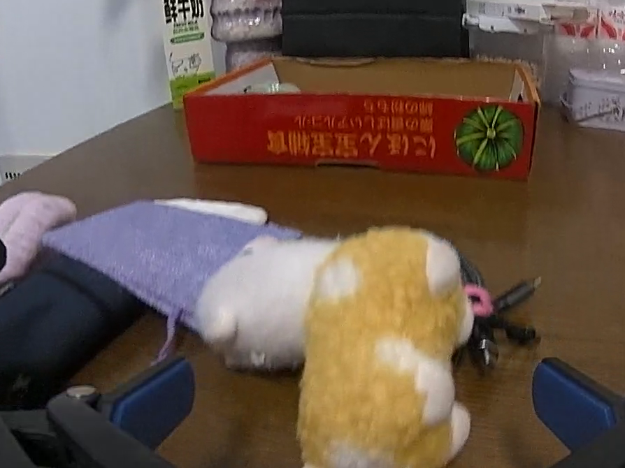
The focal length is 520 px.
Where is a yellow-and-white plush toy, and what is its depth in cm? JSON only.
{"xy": [381, 417], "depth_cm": 14.9}
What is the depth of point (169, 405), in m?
0.112
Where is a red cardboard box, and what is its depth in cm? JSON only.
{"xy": [462, 117], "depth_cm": 42.0}
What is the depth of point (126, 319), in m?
0.257
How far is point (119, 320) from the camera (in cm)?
25.3
